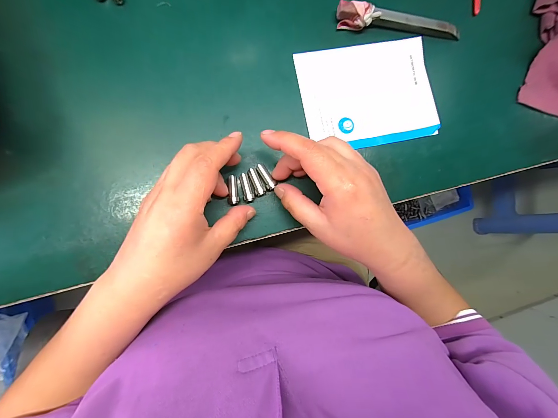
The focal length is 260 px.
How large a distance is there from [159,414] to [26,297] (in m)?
0.173

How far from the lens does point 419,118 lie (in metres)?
0.272

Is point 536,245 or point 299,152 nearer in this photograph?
point 299,152

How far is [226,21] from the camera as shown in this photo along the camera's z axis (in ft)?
0.825

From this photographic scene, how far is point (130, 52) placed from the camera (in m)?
0.240

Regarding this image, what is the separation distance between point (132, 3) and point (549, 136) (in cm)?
46.8

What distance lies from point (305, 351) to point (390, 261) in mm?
98

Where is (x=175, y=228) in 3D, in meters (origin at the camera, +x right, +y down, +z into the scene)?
(-0.071, 0.014, 0.175)

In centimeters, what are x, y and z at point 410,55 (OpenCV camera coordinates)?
(14.1, -16.5, 27.6)

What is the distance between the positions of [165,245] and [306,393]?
0.140 meters

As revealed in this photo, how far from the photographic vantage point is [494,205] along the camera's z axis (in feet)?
3.541

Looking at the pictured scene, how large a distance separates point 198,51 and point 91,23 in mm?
95

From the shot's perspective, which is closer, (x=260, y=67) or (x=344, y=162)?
(x=344, y=162)

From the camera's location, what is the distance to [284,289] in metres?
0.238

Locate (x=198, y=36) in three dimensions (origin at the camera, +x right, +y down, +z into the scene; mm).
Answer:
(-77, -167, 247)

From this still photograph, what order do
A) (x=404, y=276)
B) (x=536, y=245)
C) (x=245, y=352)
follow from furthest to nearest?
(x=536, y=245), (x=404, y=276), (x=245, y=352)

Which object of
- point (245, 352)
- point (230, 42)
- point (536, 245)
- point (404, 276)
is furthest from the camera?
point (536, 245)

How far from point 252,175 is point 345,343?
161 mm

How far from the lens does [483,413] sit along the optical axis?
0.158 meters

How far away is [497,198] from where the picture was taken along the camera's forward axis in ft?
3.524

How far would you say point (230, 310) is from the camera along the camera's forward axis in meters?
0.214

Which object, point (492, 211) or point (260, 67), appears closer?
point (260, 67)

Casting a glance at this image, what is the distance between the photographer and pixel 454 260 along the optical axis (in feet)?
4.155
